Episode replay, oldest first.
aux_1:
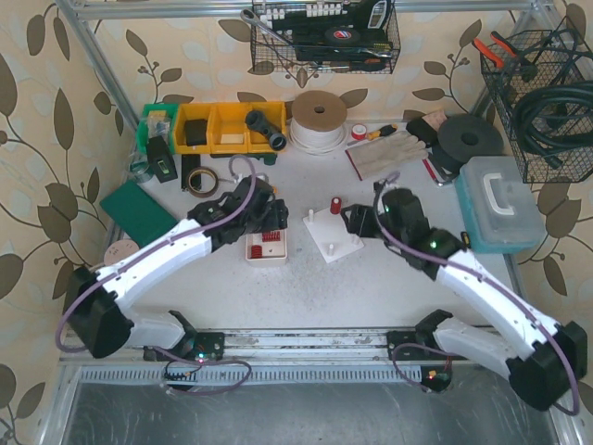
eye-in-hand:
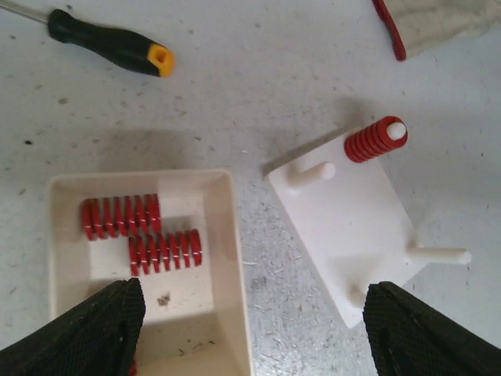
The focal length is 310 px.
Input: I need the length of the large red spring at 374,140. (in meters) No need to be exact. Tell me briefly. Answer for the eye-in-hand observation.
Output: Along its longest axis, the large red spring at 374,140 measures 0.06 m.
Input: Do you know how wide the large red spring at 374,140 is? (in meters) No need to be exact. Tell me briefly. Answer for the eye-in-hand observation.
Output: In reality, the large red spring at 374,140 is 0.03 m wide.
